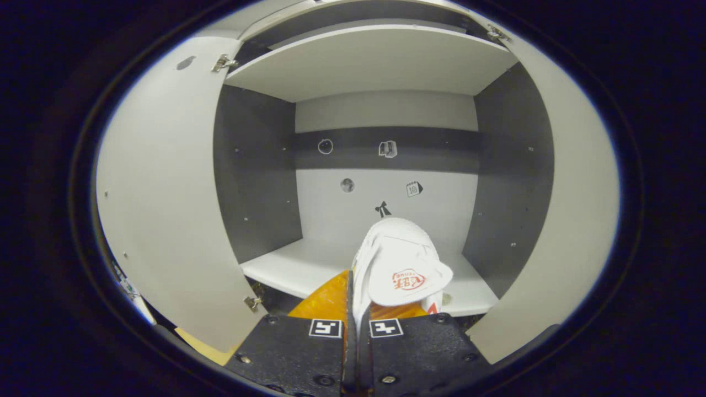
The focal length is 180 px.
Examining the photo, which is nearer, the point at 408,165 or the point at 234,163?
the point at 234,163

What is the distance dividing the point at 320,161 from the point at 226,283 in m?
0.41

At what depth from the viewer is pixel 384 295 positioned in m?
0.10

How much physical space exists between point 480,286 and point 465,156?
325 mm

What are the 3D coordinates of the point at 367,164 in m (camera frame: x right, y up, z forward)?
(0.033, 0.107, 0.424)

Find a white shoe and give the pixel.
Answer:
(400, 264)

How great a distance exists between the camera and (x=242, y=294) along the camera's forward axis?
27.0 centimetres

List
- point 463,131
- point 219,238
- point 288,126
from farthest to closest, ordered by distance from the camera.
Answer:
1. point 288,126
2. point 463,131
3. point 219,238

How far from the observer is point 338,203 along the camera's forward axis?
47.7cm

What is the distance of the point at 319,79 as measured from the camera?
278 mm

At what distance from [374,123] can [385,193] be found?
7.83 inches

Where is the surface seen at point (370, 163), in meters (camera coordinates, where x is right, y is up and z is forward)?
(0.039, 0.109, 0.422)

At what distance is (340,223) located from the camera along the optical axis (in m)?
0.49

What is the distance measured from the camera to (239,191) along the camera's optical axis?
0.29 meters

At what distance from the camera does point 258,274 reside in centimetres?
27.7

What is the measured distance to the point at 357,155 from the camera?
0.42 metres

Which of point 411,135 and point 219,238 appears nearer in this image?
point 219,238

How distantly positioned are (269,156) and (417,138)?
0.35 m
